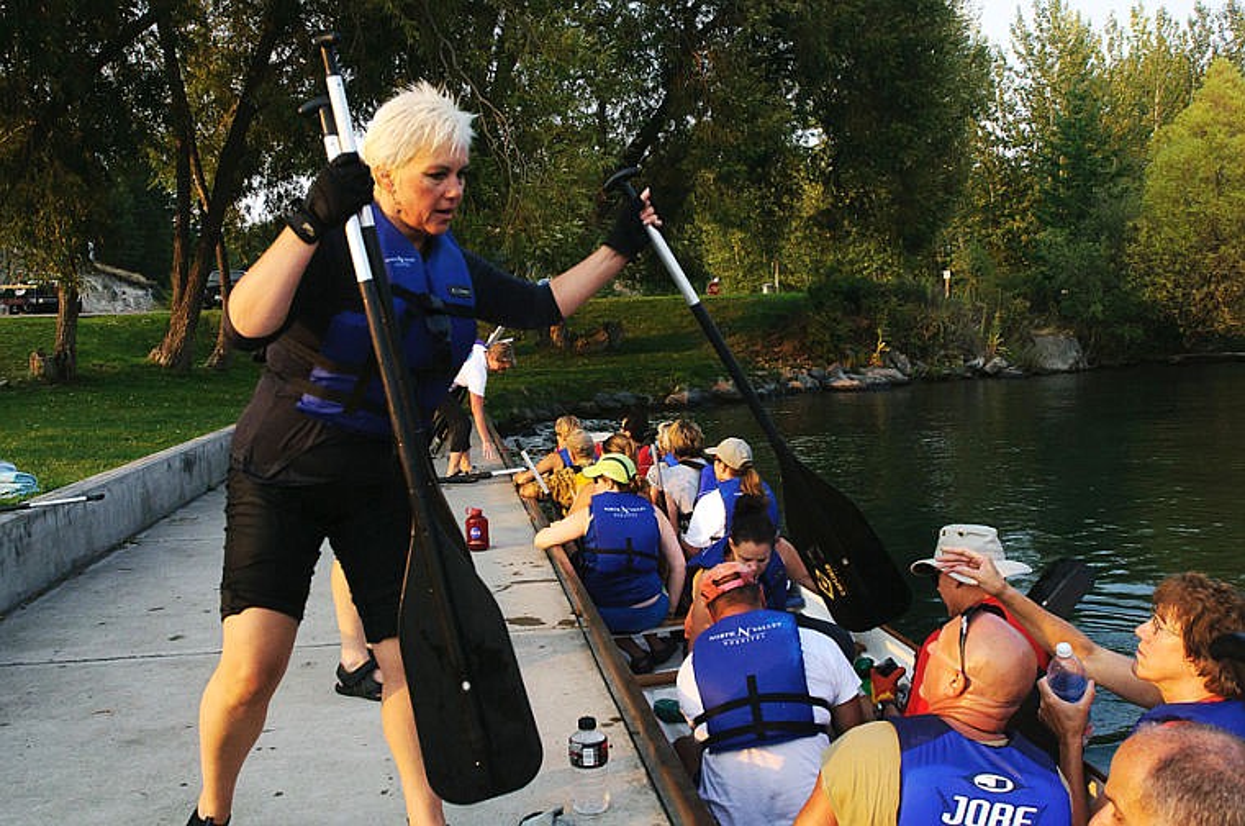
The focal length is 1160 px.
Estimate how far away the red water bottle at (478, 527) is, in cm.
863.3
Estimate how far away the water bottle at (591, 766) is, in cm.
420.3
